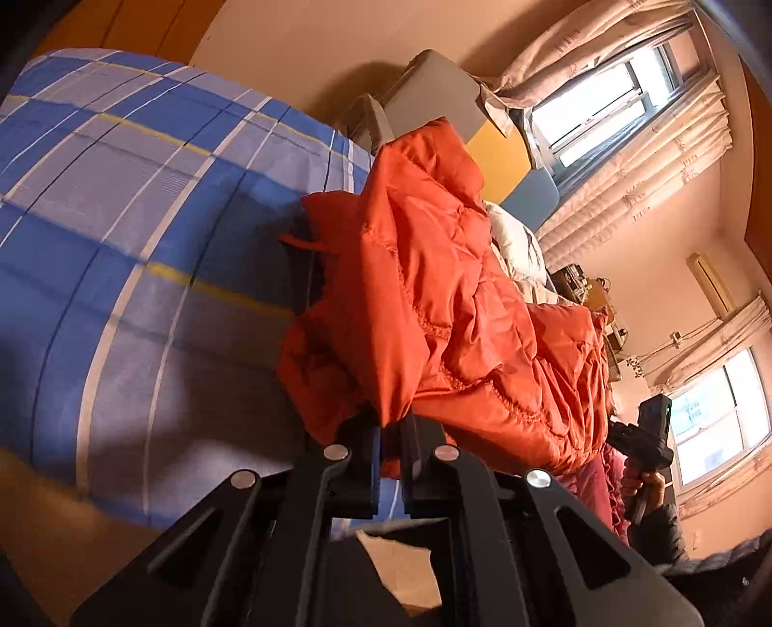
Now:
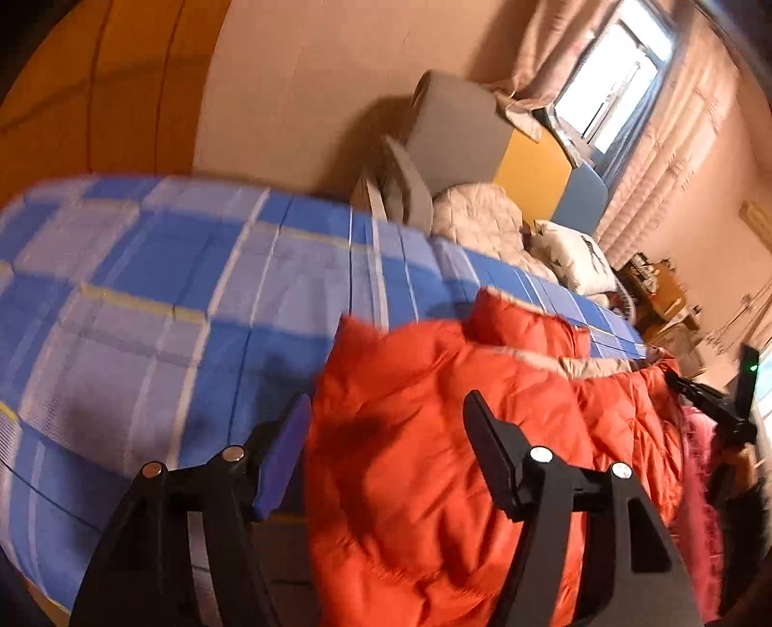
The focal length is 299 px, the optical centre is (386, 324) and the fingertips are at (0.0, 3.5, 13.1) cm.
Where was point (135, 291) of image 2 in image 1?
[149, 125]
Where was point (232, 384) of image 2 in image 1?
[224, 199]
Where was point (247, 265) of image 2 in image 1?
[250, 134]
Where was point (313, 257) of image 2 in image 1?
[302, 146]
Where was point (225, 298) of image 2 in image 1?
[229, 148]
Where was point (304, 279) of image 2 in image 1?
[293, 156]
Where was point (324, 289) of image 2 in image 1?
[308, 165]
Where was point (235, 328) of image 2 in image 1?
[234, 166]
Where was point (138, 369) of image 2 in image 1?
[145, 170]
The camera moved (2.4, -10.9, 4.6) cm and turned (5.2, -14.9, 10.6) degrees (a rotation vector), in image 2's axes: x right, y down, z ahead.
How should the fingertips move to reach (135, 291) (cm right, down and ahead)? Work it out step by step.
Same point in image 1: (149, 125)
Lens distortion: too large to triangulate
Depth ≈ 20.5 cm
Right of the camera ≈ -23.5 cm
Down from the camera ≈ -3.1 cm
From the fingertips = (right, down, depth) - fingertips = (-23.5, -3.1, 20.5) - (0.0, 3.5, 13.1) = (-23.5, -6.6, 7.4) cm
Is that point where the fingertips would close? no
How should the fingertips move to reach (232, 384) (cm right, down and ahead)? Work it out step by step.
Same point in image 1: (224, 199)
Lens distortion: too large to triangulate
Depth ≈ 20.0 cm
Right of the camera ≈ -11.6 cm
Down from the camera ≈ 4.6 cm
From the fingertips = (right, down, depth) - fingertips = (-11.6, 4.6, 20.0) - (0.0, 3.5, 13.1) = (-11.6, 1.1, 6.9) cm
Is that point where the fingertips would close? no
